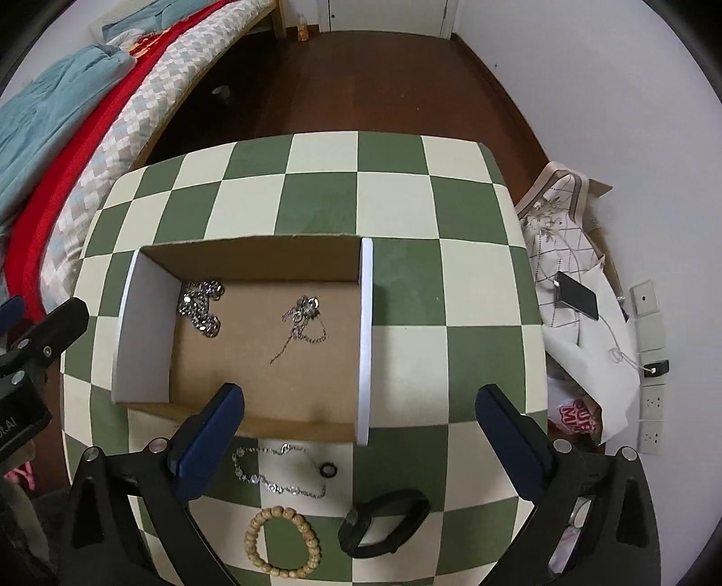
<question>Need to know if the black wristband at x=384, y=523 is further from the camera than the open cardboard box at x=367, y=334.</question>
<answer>Yes</answer>
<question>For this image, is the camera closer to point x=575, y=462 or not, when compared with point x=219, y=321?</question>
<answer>Yes</answer>
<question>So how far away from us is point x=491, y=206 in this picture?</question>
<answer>25.0 centimetres</answer>
